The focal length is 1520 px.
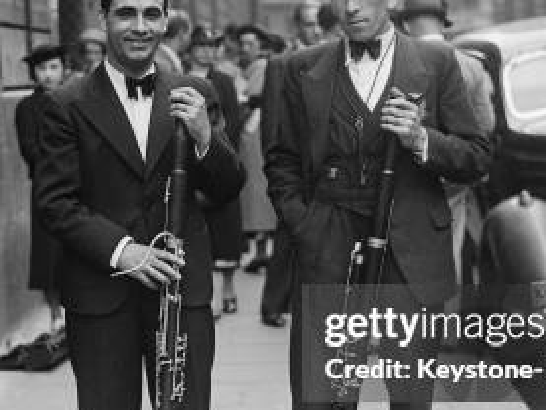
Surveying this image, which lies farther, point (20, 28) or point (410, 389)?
point (20, 28)

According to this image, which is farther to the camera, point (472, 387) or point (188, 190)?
point (472, 387)

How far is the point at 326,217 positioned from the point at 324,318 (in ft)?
1.00

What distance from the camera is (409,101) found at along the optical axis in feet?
14.5

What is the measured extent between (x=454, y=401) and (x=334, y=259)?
3.26 metres

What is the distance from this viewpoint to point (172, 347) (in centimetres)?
453

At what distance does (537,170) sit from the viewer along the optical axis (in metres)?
8.75

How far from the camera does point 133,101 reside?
4.61 m

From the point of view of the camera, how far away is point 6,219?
9729 mm

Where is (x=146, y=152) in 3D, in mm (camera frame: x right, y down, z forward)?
(-382, -158, 4598)

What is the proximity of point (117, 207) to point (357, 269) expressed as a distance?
2.44ft

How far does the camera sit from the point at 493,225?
8.24m

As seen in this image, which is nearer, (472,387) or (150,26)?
(150,26)

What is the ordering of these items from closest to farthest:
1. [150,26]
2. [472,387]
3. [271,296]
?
[150,26] → [472,387] → [271,296]

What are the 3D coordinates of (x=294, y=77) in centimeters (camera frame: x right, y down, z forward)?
(7, -39, 473)

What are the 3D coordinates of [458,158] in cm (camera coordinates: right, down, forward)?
(55, -14, 457)

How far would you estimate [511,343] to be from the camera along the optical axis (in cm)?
797

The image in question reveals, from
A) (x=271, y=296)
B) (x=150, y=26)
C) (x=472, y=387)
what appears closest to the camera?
(x=150, y=26)

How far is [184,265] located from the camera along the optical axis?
4.52 m

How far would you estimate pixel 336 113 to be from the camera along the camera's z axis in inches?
183

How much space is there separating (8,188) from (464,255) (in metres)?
2.97

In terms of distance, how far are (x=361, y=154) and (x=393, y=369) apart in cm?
66

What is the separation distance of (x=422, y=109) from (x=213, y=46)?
6.54 m
